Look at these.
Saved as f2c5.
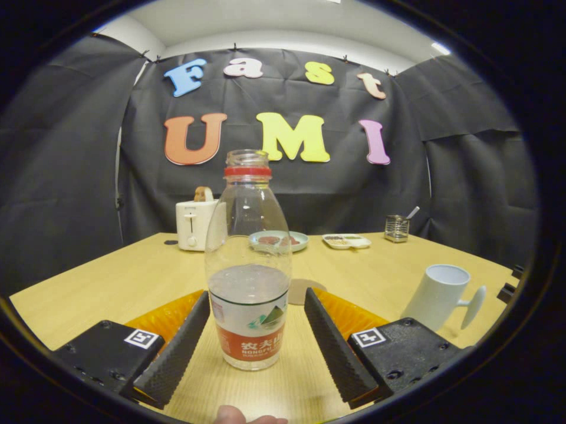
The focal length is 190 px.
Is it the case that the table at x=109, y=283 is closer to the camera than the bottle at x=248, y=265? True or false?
false

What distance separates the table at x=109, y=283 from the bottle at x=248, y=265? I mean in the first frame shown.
about 38.0 centimetres

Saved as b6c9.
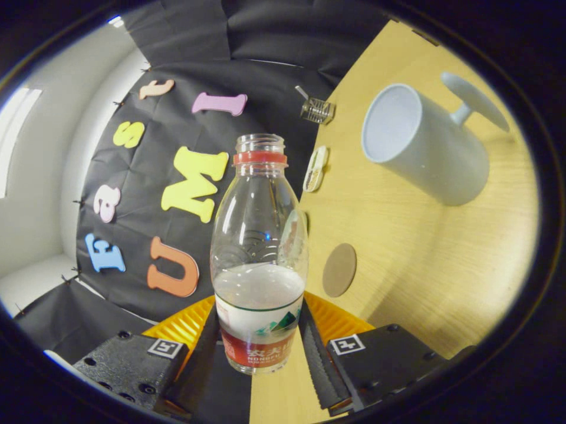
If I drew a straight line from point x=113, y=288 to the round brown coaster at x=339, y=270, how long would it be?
about 127.6 centimetres

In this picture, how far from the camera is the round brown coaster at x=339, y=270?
about 33.1 centimetres

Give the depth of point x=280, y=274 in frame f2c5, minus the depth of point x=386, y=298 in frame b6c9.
-7.0 centimetres

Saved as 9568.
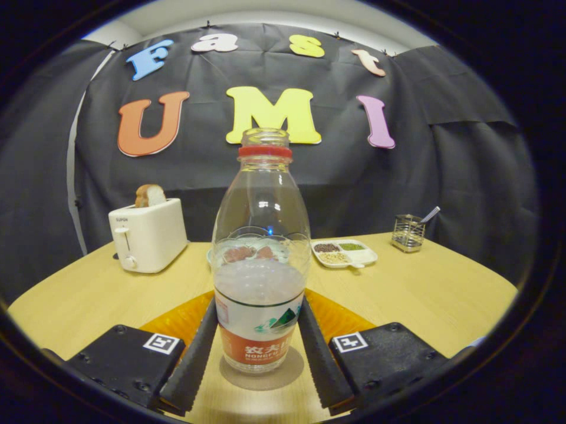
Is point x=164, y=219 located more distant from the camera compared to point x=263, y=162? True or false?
true

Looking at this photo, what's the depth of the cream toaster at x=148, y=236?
about 31.5 centimetres

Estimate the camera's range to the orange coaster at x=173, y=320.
about 8.4 centimetres

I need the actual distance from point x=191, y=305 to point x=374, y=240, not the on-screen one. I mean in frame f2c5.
about 69.6 centimetres

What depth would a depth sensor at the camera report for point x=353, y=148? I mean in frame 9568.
about 68.7 centimetres

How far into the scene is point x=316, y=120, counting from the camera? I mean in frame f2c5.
about 88.2 centimetres

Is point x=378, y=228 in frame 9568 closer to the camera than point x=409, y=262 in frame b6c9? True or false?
false

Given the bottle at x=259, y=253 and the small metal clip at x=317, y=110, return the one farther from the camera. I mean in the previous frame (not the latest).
the small metal clip

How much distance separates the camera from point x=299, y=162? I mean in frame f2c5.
about 84.6 centimetres

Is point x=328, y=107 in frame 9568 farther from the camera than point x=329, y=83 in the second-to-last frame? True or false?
false

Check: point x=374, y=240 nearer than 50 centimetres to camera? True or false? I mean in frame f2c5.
false

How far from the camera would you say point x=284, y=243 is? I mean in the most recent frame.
about 10.0 centimetres

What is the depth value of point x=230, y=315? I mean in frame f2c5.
about 11.5 centimetres

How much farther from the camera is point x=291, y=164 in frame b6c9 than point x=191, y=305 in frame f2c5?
69.5 centimetres

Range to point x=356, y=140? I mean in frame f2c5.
about 90.1 centimetres

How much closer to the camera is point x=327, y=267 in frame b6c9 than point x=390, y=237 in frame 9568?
21.3 centimetres

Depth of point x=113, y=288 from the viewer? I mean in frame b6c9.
about 74.9 centimetres

